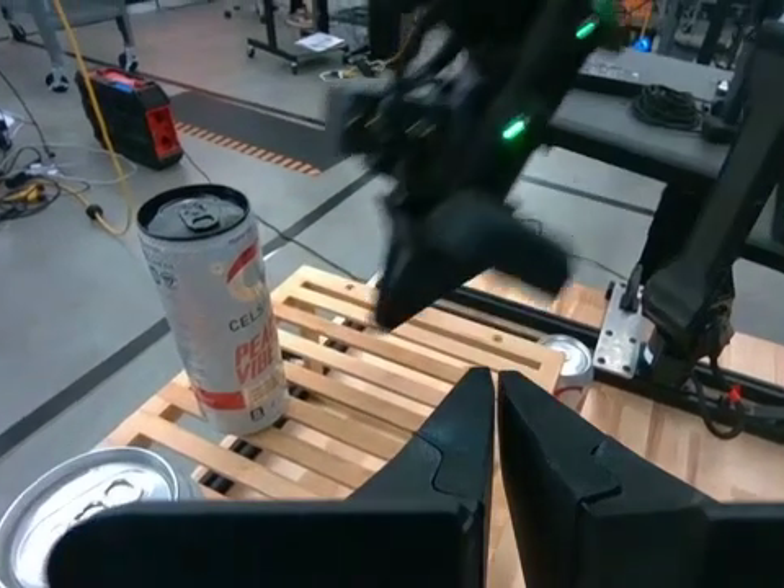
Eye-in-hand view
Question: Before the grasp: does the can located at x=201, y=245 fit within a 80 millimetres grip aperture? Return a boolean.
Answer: true

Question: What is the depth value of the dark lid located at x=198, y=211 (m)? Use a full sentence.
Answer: The dark lid located at x=198, y=211 appears at a camera distance of 0.269 metres.

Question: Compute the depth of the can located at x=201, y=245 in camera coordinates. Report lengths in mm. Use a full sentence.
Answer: The distance between the lens and the can located at x=201, y=245 is 256 millimetres.

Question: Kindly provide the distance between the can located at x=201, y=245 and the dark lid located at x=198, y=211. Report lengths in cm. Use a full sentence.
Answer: Taking depth into account, the can located at x=201, y=245 and the dark lid located at x=198, y=211 are 2.4 centimetres apart.

